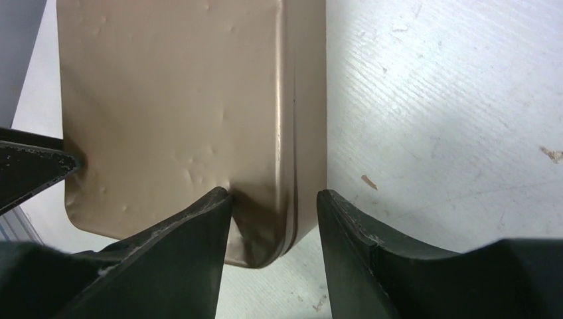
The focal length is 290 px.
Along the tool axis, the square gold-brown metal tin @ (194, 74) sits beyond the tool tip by 2.0 inches.
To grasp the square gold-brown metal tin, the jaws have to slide left.
